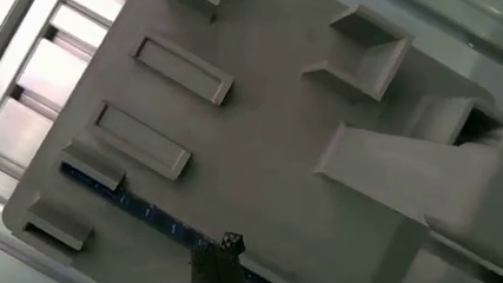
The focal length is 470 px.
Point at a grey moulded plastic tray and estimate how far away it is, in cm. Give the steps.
Position in the image: (239, 100)
Edges: (90, 62), (441, 270)
Size in the image = √((441 − 90)² + (270 − 62)²) = 408 px
Real size ≈ 23.8 cm
Depth = focal length × real size / size in the image = 470 × 23.8 / 408 = 27.4 cm
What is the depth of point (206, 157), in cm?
26.4
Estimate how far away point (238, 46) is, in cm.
26.6
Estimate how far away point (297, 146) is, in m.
0.266
